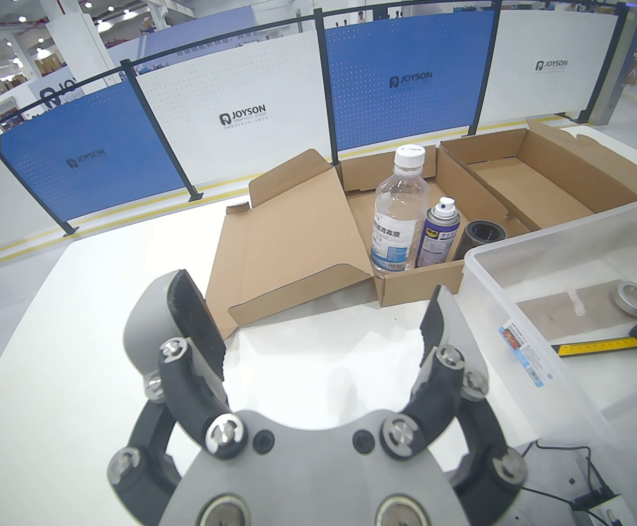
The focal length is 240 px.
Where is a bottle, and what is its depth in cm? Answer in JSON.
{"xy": [398, 219], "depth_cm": 27.7}
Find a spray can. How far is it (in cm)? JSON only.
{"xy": [438, 233], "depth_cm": 30.6}
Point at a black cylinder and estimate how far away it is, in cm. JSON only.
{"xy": [484, 235], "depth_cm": 31.9}
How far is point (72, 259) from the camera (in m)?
0.541
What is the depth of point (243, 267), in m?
0.419
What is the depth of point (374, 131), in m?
2.273
